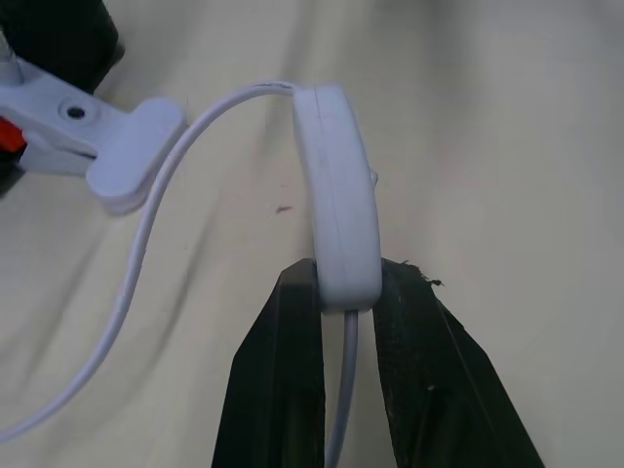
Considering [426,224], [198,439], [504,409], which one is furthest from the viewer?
[426,224]

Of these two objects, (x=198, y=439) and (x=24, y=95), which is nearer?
(x=198, y=439)

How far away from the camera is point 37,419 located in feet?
0.482

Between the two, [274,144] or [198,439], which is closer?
[198,439]

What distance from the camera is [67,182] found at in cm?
21.9

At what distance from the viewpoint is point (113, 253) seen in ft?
0.610

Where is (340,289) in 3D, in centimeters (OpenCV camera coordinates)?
(0.6, 1.1, 7.6)

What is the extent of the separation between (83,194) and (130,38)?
0.472 feet

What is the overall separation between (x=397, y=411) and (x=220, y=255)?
117 millimetres

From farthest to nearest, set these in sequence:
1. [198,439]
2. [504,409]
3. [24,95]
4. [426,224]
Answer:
1. [24,95]
2. [426,224]
3. [198,439]
4. [504,409]

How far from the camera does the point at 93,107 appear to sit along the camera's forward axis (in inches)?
7.90

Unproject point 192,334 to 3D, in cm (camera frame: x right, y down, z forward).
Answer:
(-4.8, 4.0, 15.4)

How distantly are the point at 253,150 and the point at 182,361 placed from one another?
11.1 centimetres

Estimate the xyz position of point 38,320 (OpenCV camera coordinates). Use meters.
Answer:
(-0.125, 0.039, 0.173)

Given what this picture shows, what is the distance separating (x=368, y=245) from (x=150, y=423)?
0.114 meters

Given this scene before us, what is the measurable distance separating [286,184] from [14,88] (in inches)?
5.58

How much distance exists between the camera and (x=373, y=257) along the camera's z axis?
0.078m

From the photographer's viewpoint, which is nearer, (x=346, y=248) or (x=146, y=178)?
(x=346, y=248)

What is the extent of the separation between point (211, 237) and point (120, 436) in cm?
8.6

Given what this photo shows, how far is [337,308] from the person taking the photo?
79mm

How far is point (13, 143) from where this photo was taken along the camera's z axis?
200 millimetres

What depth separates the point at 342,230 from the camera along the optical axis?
7.9 centimetres

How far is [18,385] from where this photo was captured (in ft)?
0.514
